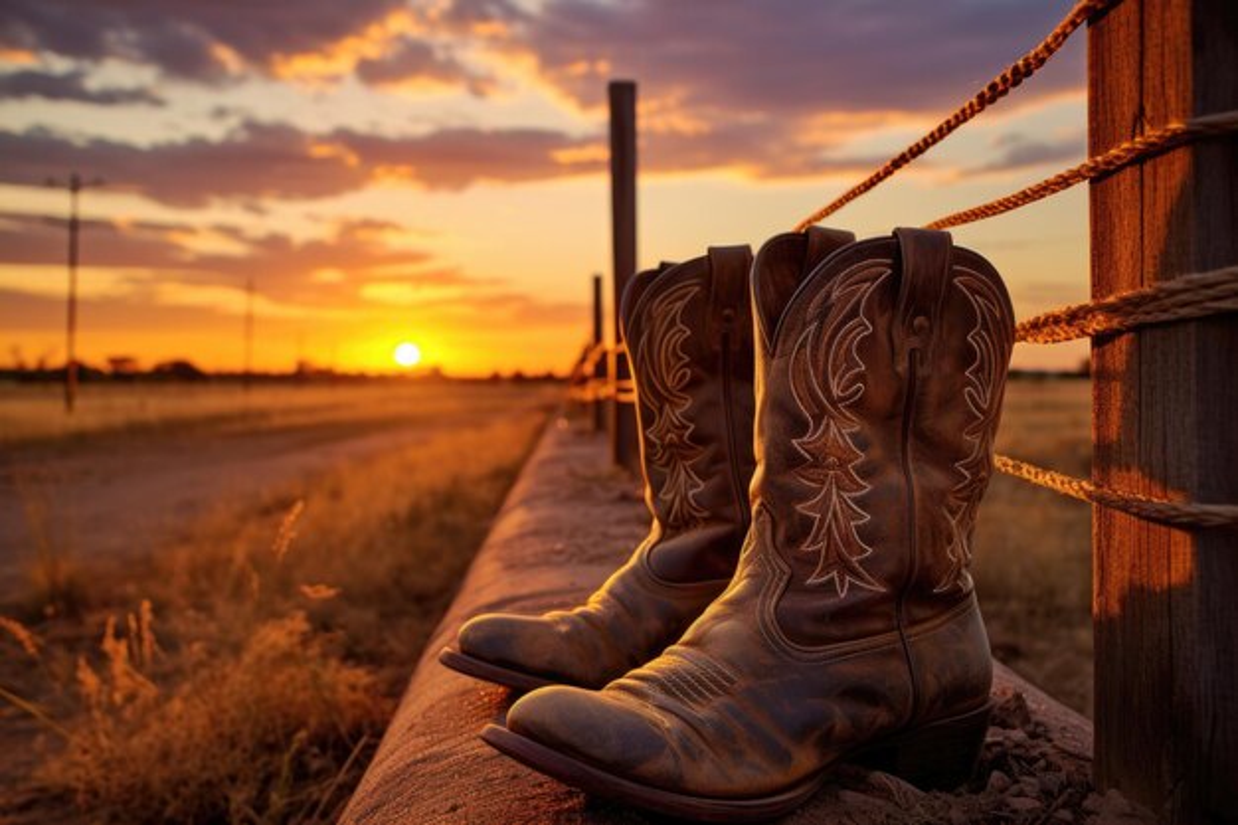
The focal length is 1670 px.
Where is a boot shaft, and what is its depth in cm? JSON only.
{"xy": [873, 428], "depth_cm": 95.2}
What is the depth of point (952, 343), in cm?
95.9
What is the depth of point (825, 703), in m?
0.929
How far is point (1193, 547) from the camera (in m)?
0.891
